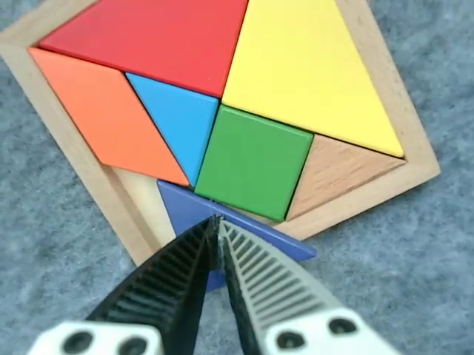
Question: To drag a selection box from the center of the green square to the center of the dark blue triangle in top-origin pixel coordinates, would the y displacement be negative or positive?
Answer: positive

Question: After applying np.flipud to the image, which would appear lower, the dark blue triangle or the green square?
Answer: the green square

